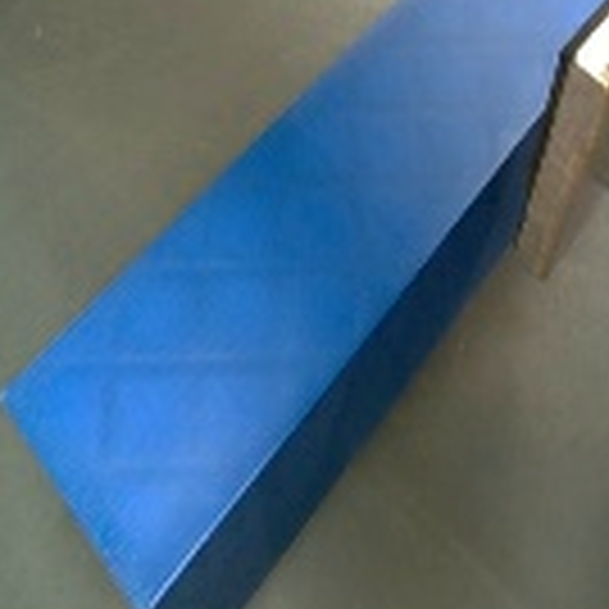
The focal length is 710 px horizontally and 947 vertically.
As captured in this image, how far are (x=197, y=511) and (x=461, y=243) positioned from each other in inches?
2.44

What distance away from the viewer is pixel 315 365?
0.382 ft

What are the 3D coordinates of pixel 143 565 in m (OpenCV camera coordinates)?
(-0.023, 0.028, 0.105)

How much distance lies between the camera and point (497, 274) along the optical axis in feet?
0.55

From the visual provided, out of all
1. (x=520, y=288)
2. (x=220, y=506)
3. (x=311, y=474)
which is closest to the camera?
(x=220, y=506)

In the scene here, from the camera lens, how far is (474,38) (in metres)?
0.14

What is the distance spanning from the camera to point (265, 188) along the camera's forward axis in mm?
131

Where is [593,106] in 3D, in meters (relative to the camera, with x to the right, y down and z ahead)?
(0.042, -0.022, 0.100)

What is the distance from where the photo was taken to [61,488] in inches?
4.34

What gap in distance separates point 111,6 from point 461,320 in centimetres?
12.2

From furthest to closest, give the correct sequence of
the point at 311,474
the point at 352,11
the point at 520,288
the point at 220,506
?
the point at 352,11, the point at 520,288, the point at 311,474, the point at 220,506

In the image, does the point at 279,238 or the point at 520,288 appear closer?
the point at 279,238

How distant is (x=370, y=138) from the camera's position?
0.14 meters

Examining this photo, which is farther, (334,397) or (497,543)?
(497,543)

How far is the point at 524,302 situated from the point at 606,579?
48 mm

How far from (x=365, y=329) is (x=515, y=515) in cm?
5.0

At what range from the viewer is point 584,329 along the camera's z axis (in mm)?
159

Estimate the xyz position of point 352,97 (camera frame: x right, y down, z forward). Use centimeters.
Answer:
(1.0, -3.1, 13.9)

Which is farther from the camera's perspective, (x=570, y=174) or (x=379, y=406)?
(x=379, y=406)

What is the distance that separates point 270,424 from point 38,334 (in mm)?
74

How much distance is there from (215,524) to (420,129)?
0.07m

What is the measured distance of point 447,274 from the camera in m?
0.14

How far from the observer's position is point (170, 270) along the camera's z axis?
12.4 centimetres
